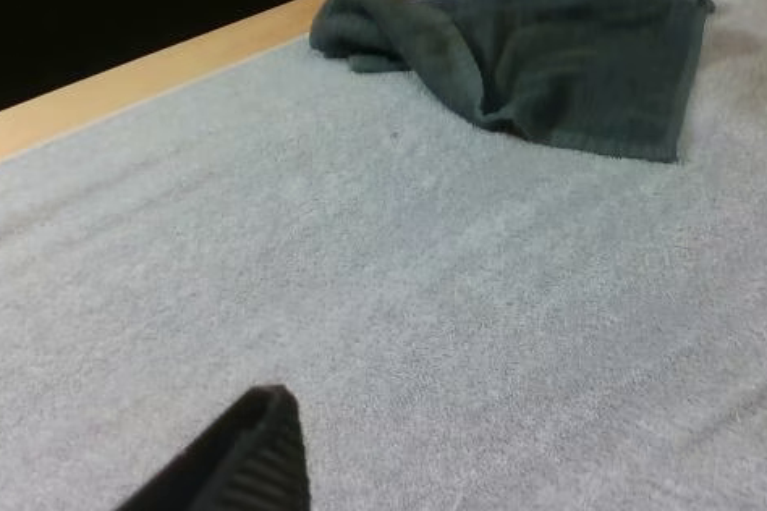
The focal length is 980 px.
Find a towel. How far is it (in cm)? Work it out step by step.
Position in the image: (567, 59)
Edge pixels: (314, 21), (691, 77)
Size in pixels = √((691 - 314)² + (77 - 21)²) = 381 px
Actual size ≈ 27.1 cm
Distance = focal length × actual size / size in pixels = 980 × 27.1 / 381 = 69.7 cm
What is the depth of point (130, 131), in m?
0.631
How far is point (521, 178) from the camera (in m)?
0.595
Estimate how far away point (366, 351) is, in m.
0.494
